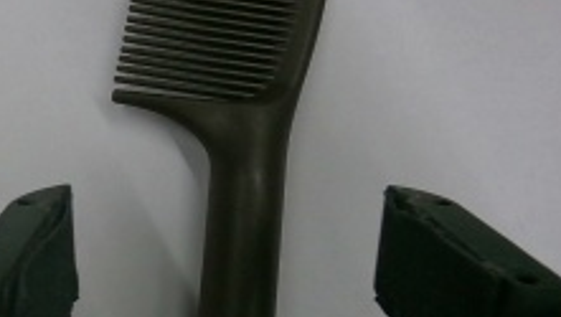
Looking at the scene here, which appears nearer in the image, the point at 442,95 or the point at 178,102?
the point at 178,102

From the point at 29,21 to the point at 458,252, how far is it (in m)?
0.111

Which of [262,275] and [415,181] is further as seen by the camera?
[415,181]

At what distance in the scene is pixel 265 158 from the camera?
137 mm

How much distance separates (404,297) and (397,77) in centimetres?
8.5

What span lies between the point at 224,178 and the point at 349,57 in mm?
54

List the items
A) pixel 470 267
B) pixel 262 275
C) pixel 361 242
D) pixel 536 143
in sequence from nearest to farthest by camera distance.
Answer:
pixel 470 267
pixel 262 275
pixel 361 242
pixel 536 143

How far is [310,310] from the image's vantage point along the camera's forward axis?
5.88 inches

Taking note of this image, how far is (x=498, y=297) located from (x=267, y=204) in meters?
0.068

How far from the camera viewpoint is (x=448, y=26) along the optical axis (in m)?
0.173

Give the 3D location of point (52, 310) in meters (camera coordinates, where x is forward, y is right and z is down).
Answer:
(0.077, -0.034, 0.023)

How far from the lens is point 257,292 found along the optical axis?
0.421 feet

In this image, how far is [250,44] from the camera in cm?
14.5

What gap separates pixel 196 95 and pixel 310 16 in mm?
39

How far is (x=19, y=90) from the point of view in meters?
0.129

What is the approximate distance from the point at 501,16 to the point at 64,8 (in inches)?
5.00

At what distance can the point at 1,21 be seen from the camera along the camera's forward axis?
0.424 feet

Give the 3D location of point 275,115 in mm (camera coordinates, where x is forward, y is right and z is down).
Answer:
(141, -2, -11)

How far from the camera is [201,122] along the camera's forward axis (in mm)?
136

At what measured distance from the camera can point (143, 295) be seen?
0.441 ft

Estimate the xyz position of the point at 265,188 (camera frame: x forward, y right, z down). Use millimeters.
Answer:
(135, -4, 7)

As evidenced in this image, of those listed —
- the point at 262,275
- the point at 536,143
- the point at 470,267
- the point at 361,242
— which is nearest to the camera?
the point at 470,267
